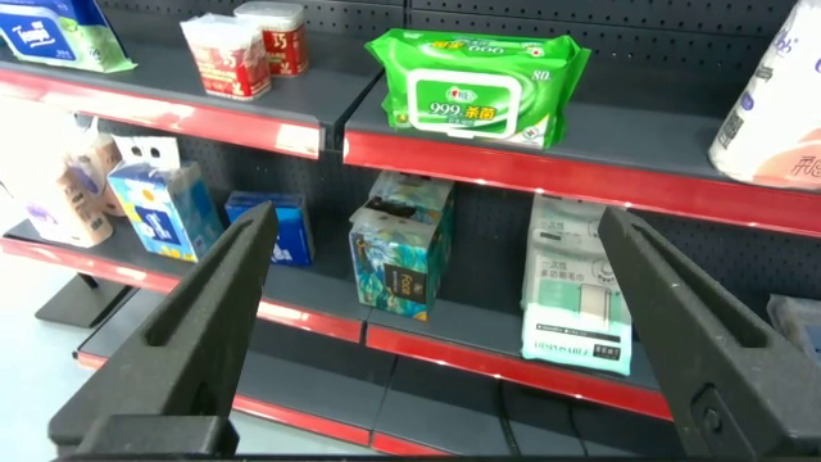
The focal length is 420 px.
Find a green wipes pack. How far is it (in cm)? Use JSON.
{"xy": [477, 85], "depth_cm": 41.6}
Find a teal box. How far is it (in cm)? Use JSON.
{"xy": [163, 196], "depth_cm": 73.3}
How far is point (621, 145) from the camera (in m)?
0.469
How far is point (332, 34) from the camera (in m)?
0.719
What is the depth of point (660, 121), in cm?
51.6
